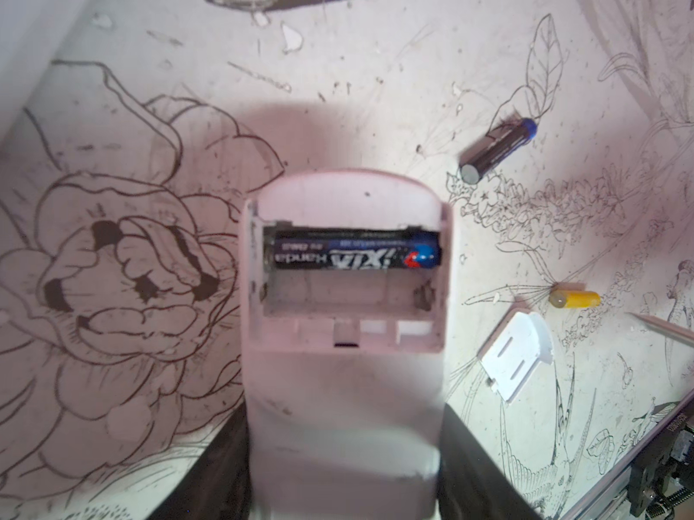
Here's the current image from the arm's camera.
Please tell me the depth of the white remote control at 345,405 as seen from the camera.
1) 14.5 cm 2) 3.9 cm 3) 7.5 cm
Answer: 3
please estimate depth for the yellow battery at 574,299
1) 6.5 cm 2) 3.9 cm 3) 10.9 cm 4) 18.3 cm
Answer: 4
depth check: point 673,33 beyond the bench at 349,90?
1) Yes 2) No
Answer: 1
